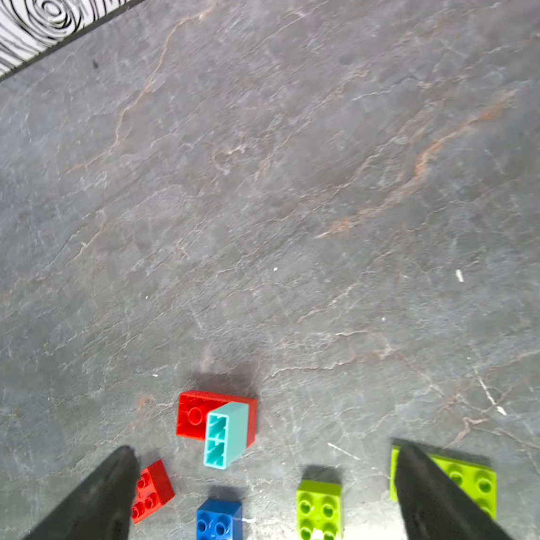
What's the horizontal offset of the blue brick at column 218, row 519 from the tool tip in this view in centimetres? Format: JSON Positive means right.

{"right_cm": -4.0}

find the forward offset of the blue brick at column 218, row 519 from the fingertips along the tool axis
(in centimetres) Format: JSON

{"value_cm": 8.0}

gripper cam: up or down to line up with the blue brick at column 218, row 519? Format: JSON

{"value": "down"}

